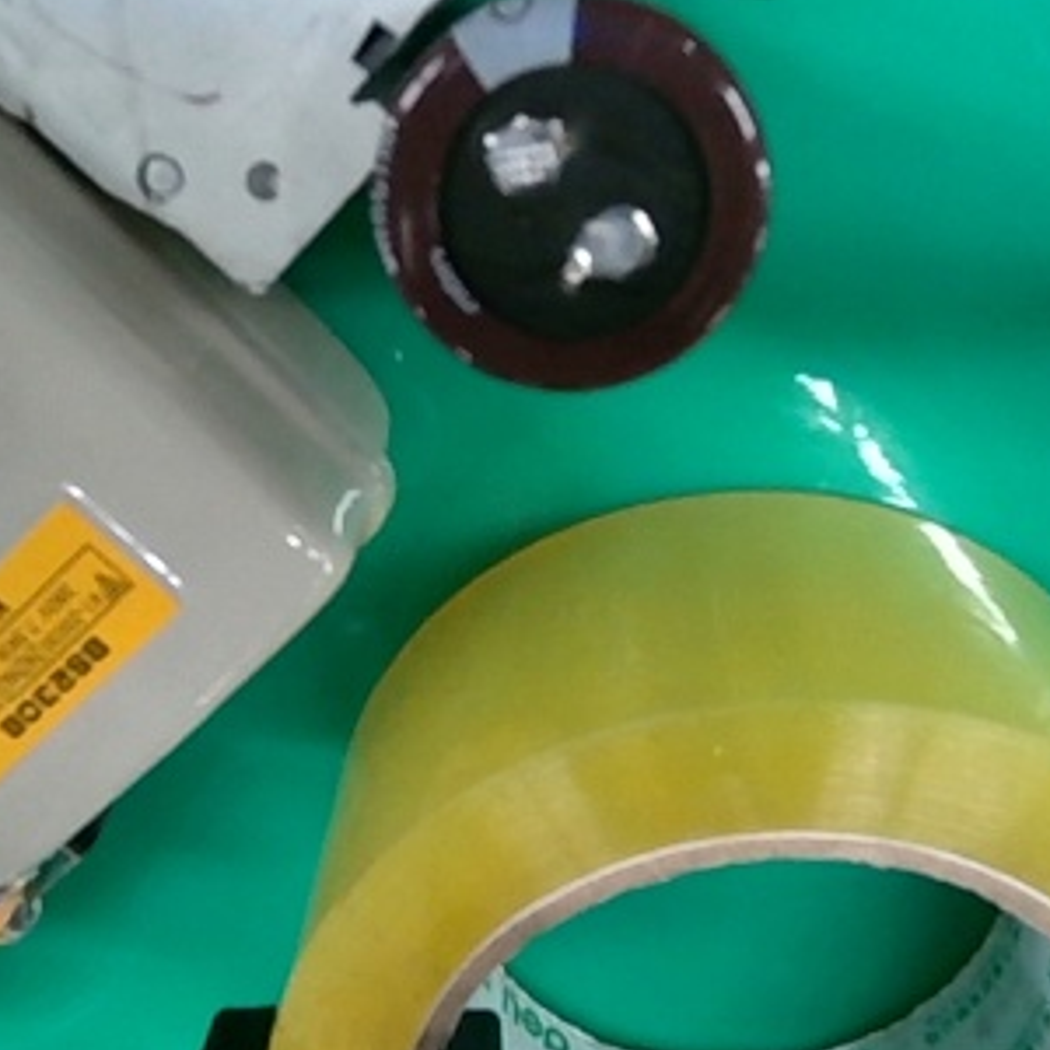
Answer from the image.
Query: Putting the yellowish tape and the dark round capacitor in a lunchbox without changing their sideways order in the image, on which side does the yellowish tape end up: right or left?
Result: right
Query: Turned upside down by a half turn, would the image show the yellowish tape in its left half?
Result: yes
